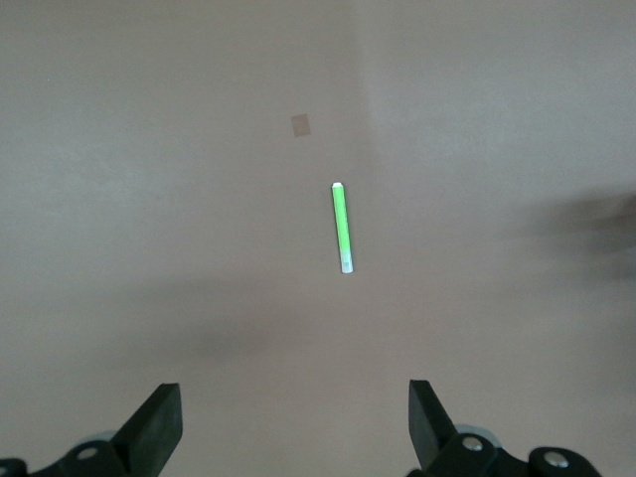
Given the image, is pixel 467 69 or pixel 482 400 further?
pixel 482 400

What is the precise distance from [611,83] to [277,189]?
0.494 meters

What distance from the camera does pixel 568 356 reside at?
0.582 m

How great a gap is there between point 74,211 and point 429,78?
559 mm

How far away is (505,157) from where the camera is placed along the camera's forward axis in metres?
0.552

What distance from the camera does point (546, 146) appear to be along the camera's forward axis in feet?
1.799

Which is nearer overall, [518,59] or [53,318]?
[518,59]

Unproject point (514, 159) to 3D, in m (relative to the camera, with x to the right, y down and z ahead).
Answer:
(0.278, -0.120, 0.552)

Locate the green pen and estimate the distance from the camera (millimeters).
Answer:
[342, 227], 567 millimeters

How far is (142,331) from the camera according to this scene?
1.951 ft

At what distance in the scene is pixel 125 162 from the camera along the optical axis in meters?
0.566

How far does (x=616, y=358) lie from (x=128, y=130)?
80.6 centimetres

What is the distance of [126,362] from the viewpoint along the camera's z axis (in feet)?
1.972

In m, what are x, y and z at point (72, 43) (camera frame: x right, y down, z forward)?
(-0.357, -0.286, 0.547)

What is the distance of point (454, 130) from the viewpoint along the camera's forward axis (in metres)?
0.549

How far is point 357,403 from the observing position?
1.965ft

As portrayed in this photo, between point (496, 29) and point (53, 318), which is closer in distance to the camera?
point (496, 29)

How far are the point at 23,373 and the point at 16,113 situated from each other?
1.312 ft
